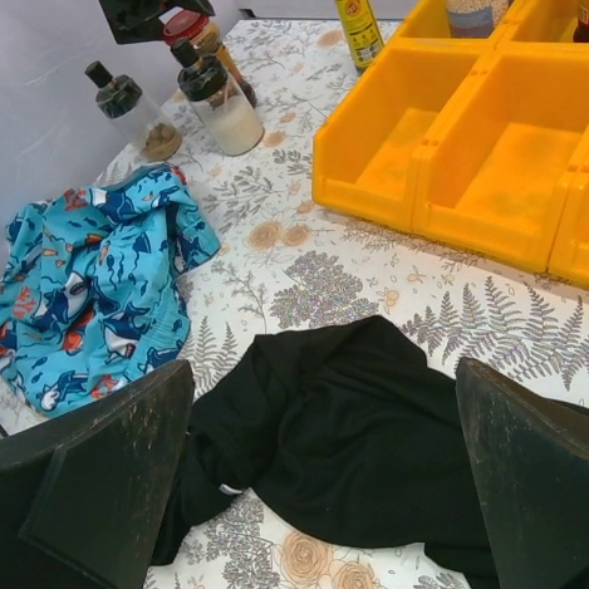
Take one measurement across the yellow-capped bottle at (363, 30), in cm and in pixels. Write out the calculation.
Real span ≈ 3.7 cm
Edges: (347, 36), (376, 27)
Span in the image = √((376 - 347)² + (36 - 27)²) = 30 px
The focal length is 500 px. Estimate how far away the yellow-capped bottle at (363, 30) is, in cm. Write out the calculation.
Depth = focal length × real span / span in the image = 500 × 3.7 / 30 = 61.7 cm
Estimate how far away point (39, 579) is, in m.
0.073
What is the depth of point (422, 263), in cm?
45.3
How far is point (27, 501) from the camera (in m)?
0.069
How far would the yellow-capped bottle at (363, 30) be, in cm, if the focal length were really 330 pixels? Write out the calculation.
Depth = focal length × real span / span in the image = 330 × 3.7 / 30 = 40.7 cm
